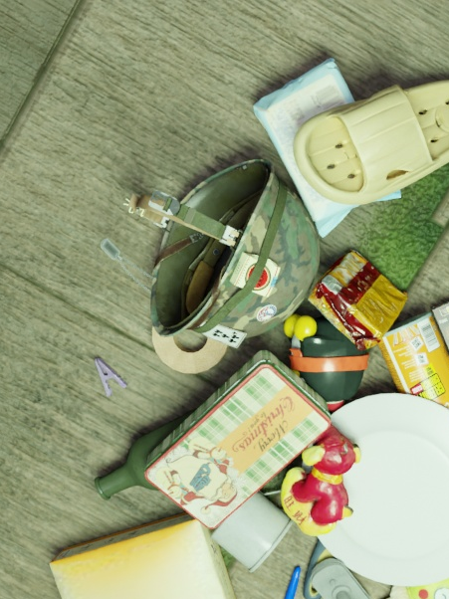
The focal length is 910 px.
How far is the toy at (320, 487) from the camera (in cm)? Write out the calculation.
Opposite edges: (287, 515), (359, 448)
True span ≈ 11.5 cm
Apparent span = √((359 - 287)² + (515 - 448)²) = 98 px
Depth = focal length · true span / apparent span = 910 · 11.5 / 98 = 106.8 cm
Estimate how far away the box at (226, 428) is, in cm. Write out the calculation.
Opposite edges: (172, 499), (302, 380)
True span ≈ 20.2 cm
Apparent span = √((302 - 172)² + (499 - 380)²) = 176 px
Depth = focal length · true span / apparent span = 910 · 20.2 / 176 = 104.4 cm
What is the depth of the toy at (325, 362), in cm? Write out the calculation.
Opposite edges: (286, 319), (356, 392)
True span ≈ 12.1 cm
Apparent span = √((356 - 286)² + (392 - 319)²) = 101 px
Depth = focal length · true span / apparent span = 910 · 12.1 / 101 = 109.0 cm
